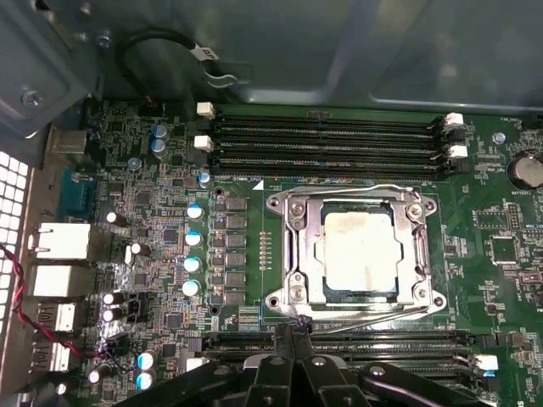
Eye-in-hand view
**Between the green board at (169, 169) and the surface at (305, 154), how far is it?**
8cm

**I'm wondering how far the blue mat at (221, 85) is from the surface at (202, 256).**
I can't find the blue mat in this picture.

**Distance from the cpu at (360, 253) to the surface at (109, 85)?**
17cm

